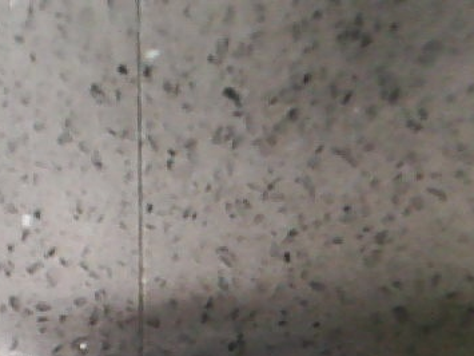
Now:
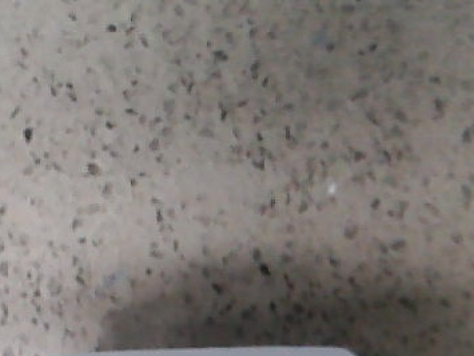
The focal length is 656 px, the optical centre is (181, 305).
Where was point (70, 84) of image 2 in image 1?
out of view
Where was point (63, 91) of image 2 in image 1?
out of view
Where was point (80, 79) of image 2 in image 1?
out of view
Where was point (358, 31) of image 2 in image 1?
out of view
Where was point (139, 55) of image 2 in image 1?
out of view
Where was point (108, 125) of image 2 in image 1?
out of view
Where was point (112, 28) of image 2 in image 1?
out of view
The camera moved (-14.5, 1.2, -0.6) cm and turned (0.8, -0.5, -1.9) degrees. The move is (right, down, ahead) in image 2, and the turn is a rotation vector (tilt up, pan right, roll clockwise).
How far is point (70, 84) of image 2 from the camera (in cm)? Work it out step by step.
Same point in image 1: out of view, so can't triangulate
Estimated depth ≈ 14.7 cm
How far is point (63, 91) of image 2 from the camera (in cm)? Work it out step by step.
Same point in image 1: out of view, so can't triangulate
Estimated depth ≈ 14.7 cm
